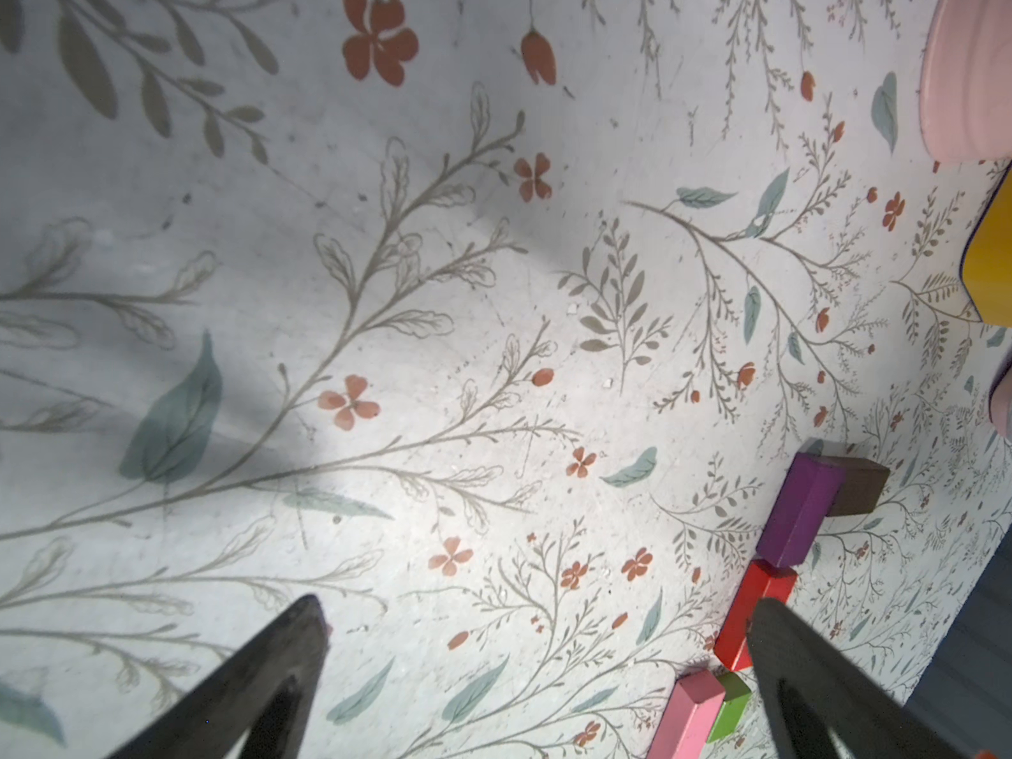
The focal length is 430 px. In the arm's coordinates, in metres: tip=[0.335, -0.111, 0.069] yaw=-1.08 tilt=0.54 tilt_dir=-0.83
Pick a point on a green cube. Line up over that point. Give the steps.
Green cube: pixel (739, 693)
Spot straight below the gripper: (459, 493)
Gap right in the image ~ 0.162 m
Gap up in the image ~ -0.181 m
Image right, in the arm's axes = (cos(yaw), sin(yaw)) = (cos(-1.08), sin(-1.08)) = (0.471, -0.882)
Image up, in the arm's axes = (-sin(yaw), cos(yaw)) = (0.882, 0.471)
Move = gap right * image right + gap up * image up = 0.162 * (0.471, -0.882) + (-0.181) * (0.882, 0.471) = (-0.083, -0.228) m
New position = tip + move = (0.335, -0.111) + (-0.083, -0.228) = (0.252, -0.339) m
Length of the move = sqrt((-0.083)**2 + (-0.228)**2) = 0.243 m
Lined up before the move (within 0.02 m)? 0.243 >= 0.02, so no
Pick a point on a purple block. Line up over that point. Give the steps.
Purple block: pixel (811, 483)
Spot straight below the gripper: (459, 493)
Gap right in the image ~ 0.183 m
Gap up in the image ~ -0.046 m, after correcting for the viewing angle (in raw pixels, the point is above the landing spot)
Image right, in the arm's axes = (cos(yaw), sin(yaw)) = (cos(-1.08), sin(-1.08)) = (0.471, -0.882)
Image up, in the arm's axes = (-sin(yaw), cos(yaw)) = (0.882, 0.471)
Move = gap right * image right + gap up * image up = 0.183 * (0.471, -0.882) + (-0.046) * (0.882, 0.471) = (0.046, -0.183) m
New position = tip + move = (0.335, -0.111) + (0.046, -0.183) = (0.381, -0.294) m
Length of the move = sqrt(0.046**2 + (-0.183)**2) = 0.189 m
Lined up before the move (within 0.02 m)? 0.189 >= 0.02, so no
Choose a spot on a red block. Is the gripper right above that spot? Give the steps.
Red block: pixel (768, 582)
Spot straight below the gripper: (459, 493)
Gap right in the image ~ 0.166 m
Gap up in the image ~ -0.100 m
Image right, in the arm's axes = (cos(yaw), sin(yaw)) = (cos(-1.08), sin(-1.08)) = (0.471, -0.882)
Image up, in the arm's axes = (-sin(yaw), cos(yaw)) = (0.882, 0.471)
Move = gap right * image right + gap up * image up = 0.166 * (0.471, -0.882) + (-0.100) * (0.882, 0.471) = (-0.010, -0.194) m
New position = tip + move = (0.335, -0.111) + (-0.010, -0.194) = (0.325, -0.305) m
Length of the move = sqrt((-0.010)**2 + (-0.194)**2) = 0.194 m
Lined up (within 0.02 m)? 0.194 >= 0.02, so no
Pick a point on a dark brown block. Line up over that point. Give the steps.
Dark brown block: pixel (858, 497)
Spot straight below the gripper: (459, 493)
Gap right in the image ~ 0.234 m
Gap up in the image ~ -0.069 m
Image right, in the arm's axes = (cos(yaw), sin(yaw)) = (cos(-1.08), sin(-1.08)) = (0.471, -0.882)
Image up, in the arm's axes = (-sin(yaw), cos(yaw)) = (0.882, 0.471)
Move = gap right * image right + gap up * image up = 0.234 * (0.471, -0.882) + (-0.069) * (0.882, 0.471) = (0.049, -0.239) m
New position = tip + move = (0.335, -0.111) + (0.049, -0.239) = (0.384, -0.350) m
Length of the move = sqrt(0.049**2 + (-0.239)**2) = 0.244 m
Lined up before the move (within 0.02 m)? 0.244 >= 0.02, so no
